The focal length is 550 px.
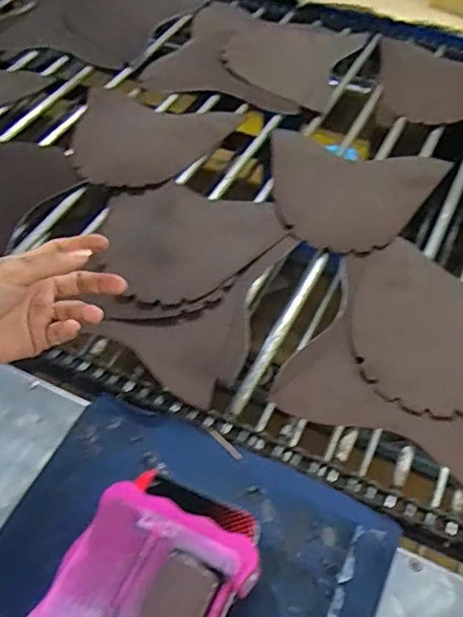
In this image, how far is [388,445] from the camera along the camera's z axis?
0.52 m

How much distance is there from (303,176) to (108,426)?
0.42 meters

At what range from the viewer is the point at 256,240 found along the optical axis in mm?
696

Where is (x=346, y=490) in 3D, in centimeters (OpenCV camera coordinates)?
(10.8, 17.1, 50.0)

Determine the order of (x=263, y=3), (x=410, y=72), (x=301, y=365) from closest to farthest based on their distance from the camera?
(x=301, y=365)
(x=410, y=72)
(x=263, y=3)

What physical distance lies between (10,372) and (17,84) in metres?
0.56

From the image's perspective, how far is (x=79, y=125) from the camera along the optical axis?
86.9 cm

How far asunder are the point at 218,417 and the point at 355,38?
0.75m

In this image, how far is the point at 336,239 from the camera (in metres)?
0.69

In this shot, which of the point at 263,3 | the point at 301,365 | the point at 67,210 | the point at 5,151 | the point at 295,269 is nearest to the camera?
the point at 301,365

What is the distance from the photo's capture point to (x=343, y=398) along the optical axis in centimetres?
56.1

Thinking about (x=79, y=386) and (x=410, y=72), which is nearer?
(x=79, y=386)

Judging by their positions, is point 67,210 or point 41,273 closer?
point 41,273

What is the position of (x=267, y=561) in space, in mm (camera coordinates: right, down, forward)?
(30, 208, 437)

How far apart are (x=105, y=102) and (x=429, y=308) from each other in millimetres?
595

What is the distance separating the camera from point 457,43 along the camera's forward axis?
38.13 inches

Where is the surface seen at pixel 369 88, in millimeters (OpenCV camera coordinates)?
(224, -352, 913)

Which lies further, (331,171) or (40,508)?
(331,171)

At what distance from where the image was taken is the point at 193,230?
2.329 feet

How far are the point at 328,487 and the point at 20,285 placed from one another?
318 millimetres

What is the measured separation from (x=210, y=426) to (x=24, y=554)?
0.20 meters

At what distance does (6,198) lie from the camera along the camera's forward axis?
0.86 meters

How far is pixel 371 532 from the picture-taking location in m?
0.46
